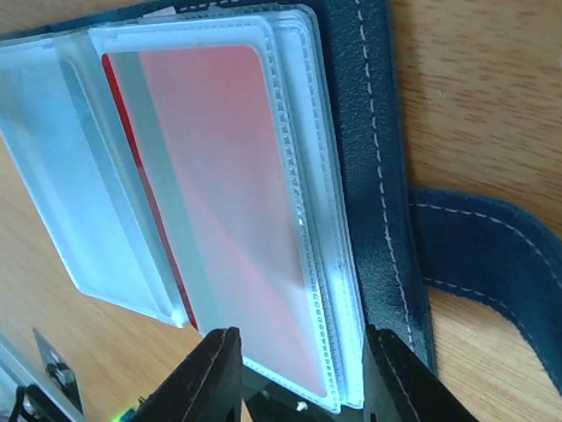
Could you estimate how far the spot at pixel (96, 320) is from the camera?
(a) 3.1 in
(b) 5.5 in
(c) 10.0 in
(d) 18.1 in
(c) 10.0 in

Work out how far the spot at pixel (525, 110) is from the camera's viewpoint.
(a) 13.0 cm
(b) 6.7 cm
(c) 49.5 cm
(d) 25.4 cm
(b) 6.7 cm

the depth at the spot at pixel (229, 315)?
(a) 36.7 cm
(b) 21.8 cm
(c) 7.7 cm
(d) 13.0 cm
(d) 13.0 cm

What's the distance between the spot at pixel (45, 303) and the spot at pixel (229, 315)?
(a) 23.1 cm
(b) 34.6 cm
(a) 23.1 cm

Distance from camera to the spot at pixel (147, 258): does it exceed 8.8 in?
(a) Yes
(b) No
(b) No

